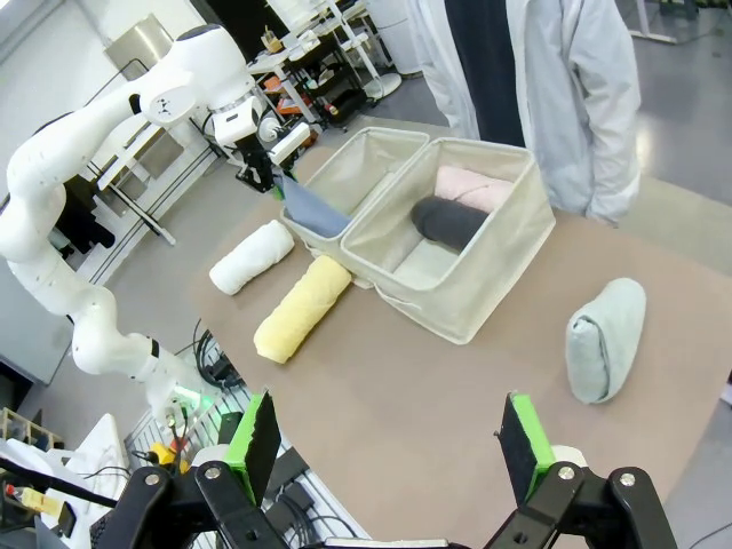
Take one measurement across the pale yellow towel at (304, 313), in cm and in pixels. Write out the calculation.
Real span ≈ 7.3 cm
Edges: (285, 297), (316, 323)
Span in pixels = √((316 − 285)² + (323 − 297)²) = 40 px
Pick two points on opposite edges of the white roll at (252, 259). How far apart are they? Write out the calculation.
Real span ≈ 8.3 cm
Edges: (240, 244), (262, 272)
Span in pixels = √((262 − 240)² + (272 − 244)²) = 36 px
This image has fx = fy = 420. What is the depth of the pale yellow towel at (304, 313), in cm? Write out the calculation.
Depth = focal length × real span ÷ span in pixels = 420 × 7.3 ÷ 40 = 76.7 cm
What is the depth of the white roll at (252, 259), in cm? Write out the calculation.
Depth = focal length × real span ÷ span in pixels = 420 × 8.3 ÷ 36 = 96.8 cm
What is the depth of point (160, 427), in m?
1.005
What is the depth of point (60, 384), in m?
3.259
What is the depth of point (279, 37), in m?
3.424
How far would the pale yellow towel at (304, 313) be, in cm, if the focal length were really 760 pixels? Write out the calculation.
Depth = focal length × real span ÷ span in pixels = 760 × 7.3 ÷ 40 = 138.7 cm
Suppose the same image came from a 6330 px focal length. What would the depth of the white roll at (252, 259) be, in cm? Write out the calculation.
Depth = focal length × real span ÷ span in pixels = 6330 × 8.3 ÷ 36 = 1459.4 cm
